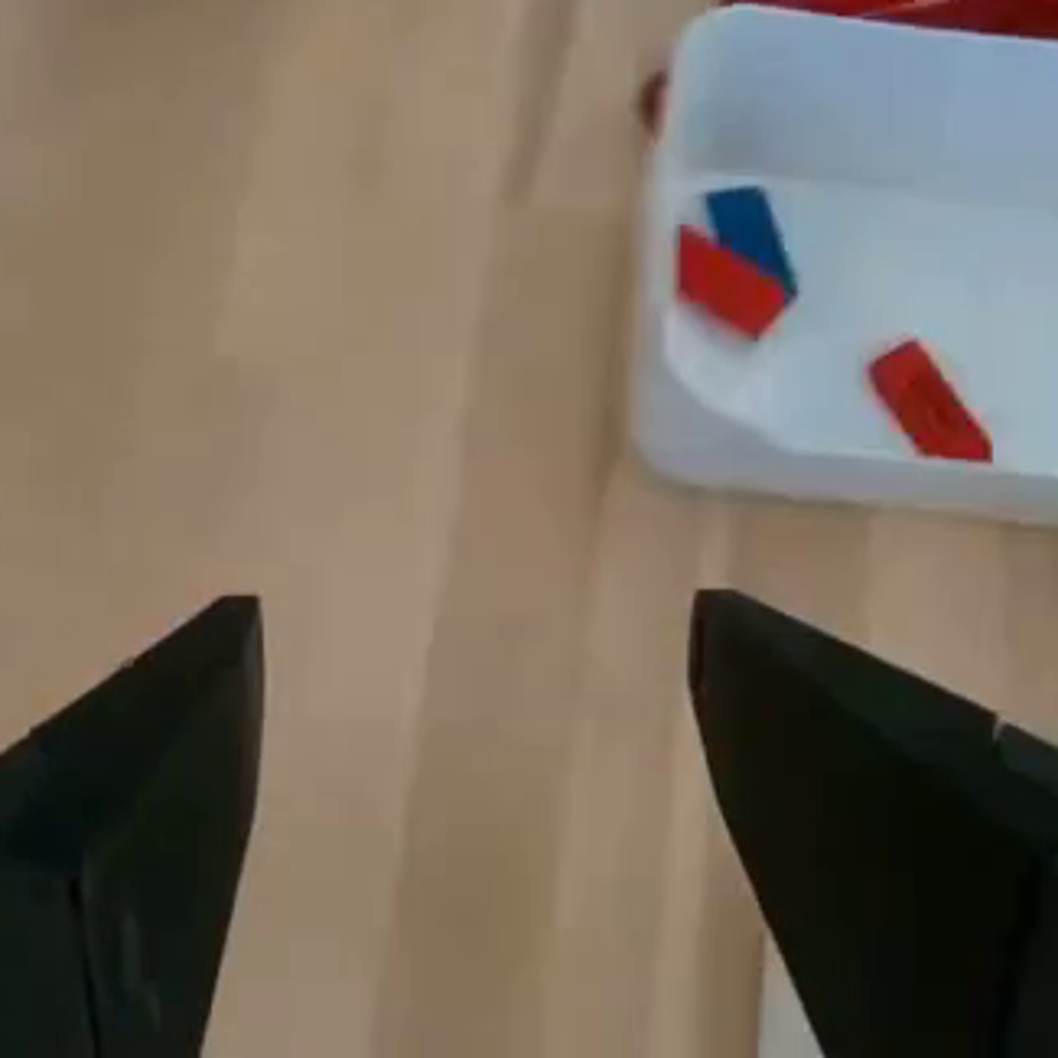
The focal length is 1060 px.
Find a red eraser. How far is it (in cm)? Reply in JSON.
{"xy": [909, 385], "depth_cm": 35.8}
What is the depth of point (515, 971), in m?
0.31
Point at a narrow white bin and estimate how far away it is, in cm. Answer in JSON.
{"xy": [1020, 183], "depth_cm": 37.4}
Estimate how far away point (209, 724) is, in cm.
8.2
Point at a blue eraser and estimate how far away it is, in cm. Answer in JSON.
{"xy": [743, 226], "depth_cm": 38.1}
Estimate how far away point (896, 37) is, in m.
0.32
